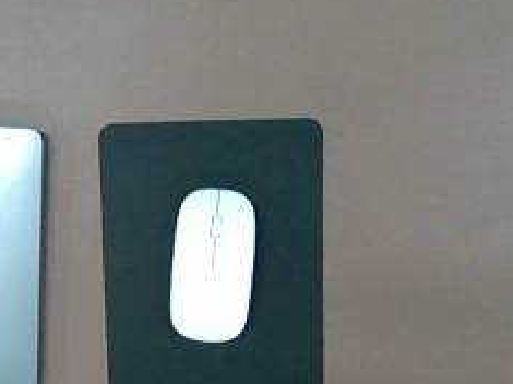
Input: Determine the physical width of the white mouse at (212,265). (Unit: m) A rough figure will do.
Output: Approx. 0.06 meters.
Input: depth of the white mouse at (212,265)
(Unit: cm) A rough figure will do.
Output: Approx. 61 centimeters.
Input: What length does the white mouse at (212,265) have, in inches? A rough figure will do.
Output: Approx. 4 inches.
